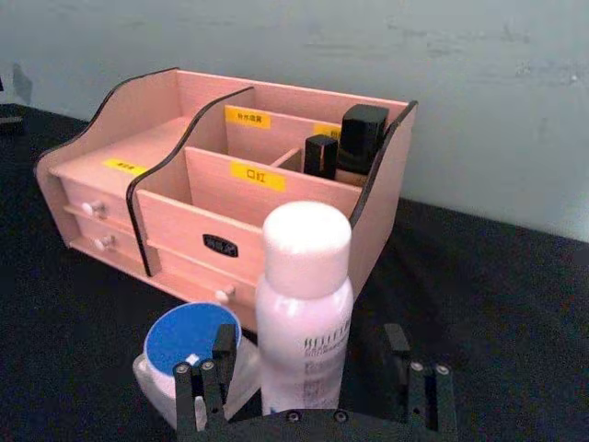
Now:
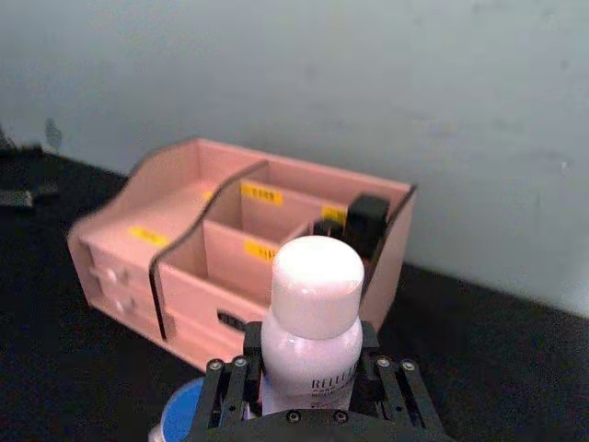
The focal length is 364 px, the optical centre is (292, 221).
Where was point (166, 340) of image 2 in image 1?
[150, 276]
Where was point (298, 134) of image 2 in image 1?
[286, 62]
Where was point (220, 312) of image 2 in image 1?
[206, 238]
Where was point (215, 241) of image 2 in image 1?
[198, 166]
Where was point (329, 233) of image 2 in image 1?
[322, 151]
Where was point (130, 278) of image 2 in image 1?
[108, 212]
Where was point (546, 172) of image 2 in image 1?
[556, 86]
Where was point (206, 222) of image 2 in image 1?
[188, 147]
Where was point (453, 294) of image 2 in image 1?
[453, 224]
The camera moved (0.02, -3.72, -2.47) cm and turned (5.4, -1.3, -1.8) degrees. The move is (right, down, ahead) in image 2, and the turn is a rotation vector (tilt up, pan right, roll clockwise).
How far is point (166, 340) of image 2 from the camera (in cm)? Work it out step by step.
Match in image 1: (150, 276)
Lens distortion: small
With the camera's turn undone = (150, 276) rotated by (-5.4, 1.3, 1.8) degrees = (155, 307)
Disparity in y = 307 - 340 = -33 px
Pixels from centre = 307 - 221 = 86 px
Depth = (focal length * move down - pixels from centre * move ahead) / disparity = (364 * (-3.72) - 86 * (-2.47)) / (-33) = (-1354.08 - (-212.42)) / (-33) = -1141.66 / (-33) = 34.6 cm
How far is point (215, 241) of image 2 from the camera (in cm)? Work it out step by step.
Match in image 1: (198, 166)
Lens distortion: small
With the camera's turn undone = (198, 166) rotated by (-5.4, 1.3, 1.8) degrees = (209, 198)
Disparity in y = 198 - 241 = -43 px
Pixels from centre = 198 - 221 = -23 px
Depth = (focal length * move down - pixels from centre * move ahead) / disparity = (364 * (-3.72) - (-23) * (-2.47)) / (-43) = (-1354.08 - 56.81) / (-43) = -1410.89 / (-43) = 32.8 cm
